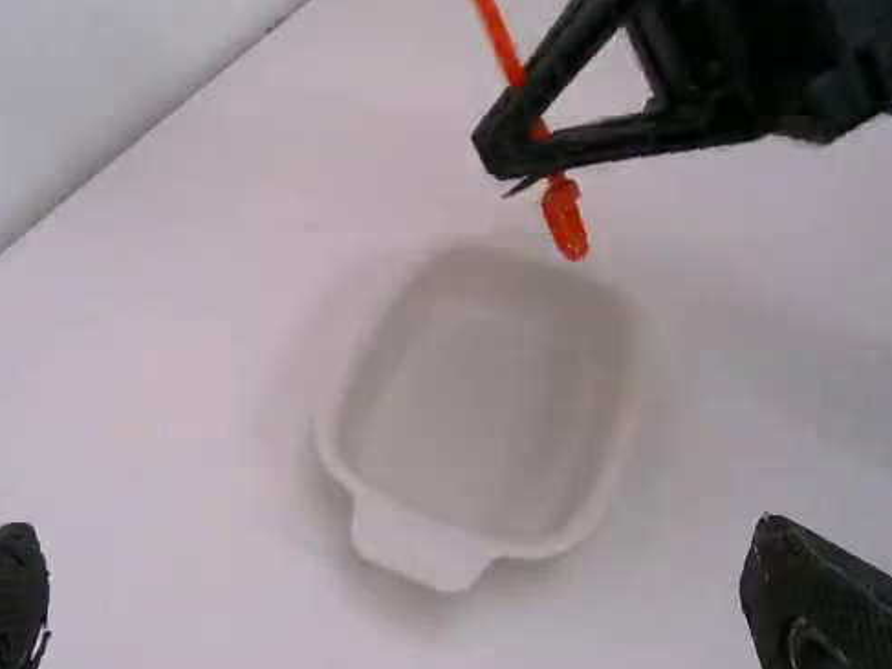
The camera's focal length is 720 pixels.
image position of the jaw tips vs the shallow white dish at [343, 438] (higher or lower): lower
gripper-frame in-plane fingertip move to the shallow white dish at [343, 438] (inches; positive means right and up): [-1.0, -6.0]
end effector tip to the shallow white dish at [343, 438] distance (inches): 10.8
